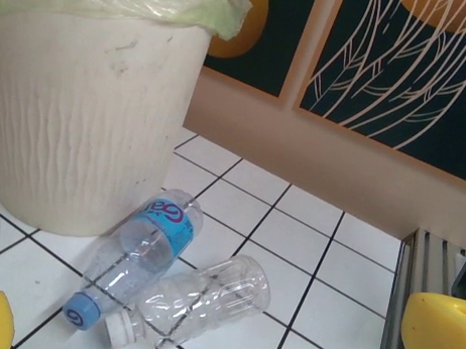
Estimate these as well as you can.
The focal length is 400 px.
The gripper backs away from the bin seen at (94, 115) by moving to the right.
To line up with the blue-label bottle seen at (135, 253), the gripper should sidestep left.
